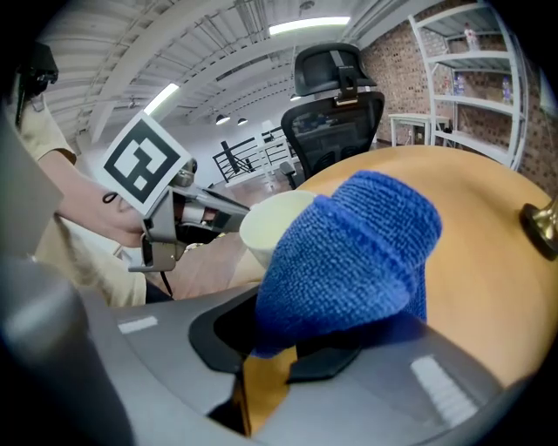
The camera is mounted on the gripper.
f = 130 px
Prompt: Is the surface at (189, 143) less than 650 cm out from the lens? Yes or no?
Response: Yes.

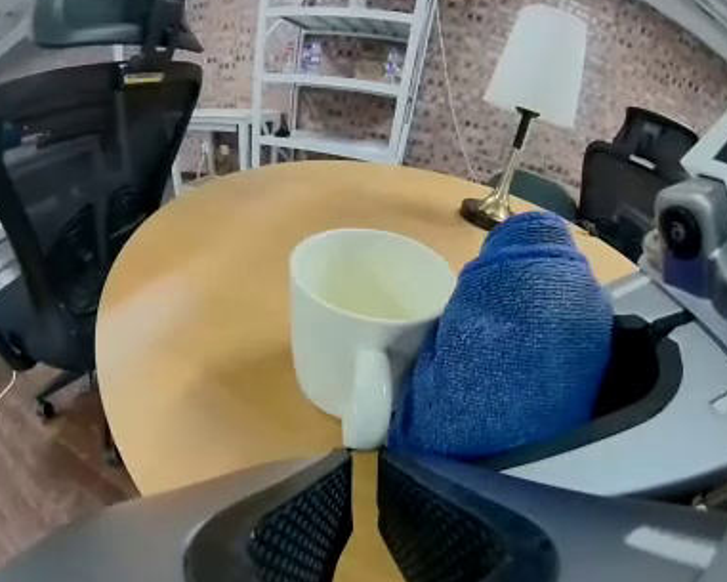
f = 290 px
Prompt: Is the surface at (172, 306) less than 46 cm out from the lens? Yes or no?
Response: Yes.

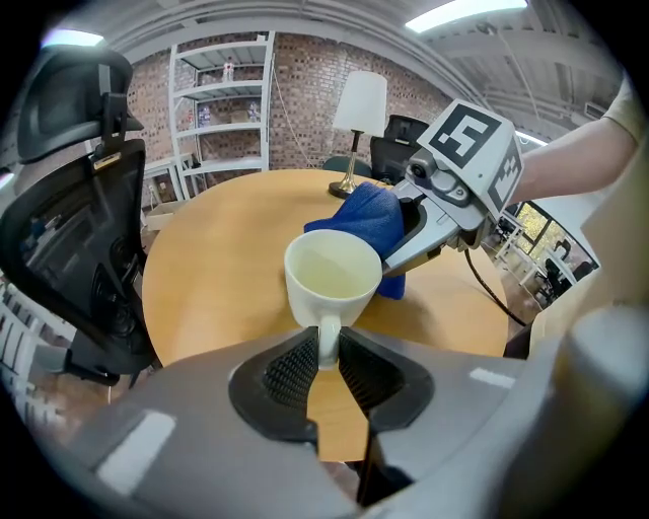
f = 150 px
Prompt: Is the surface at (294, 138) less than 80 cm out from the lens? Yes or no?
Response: No.

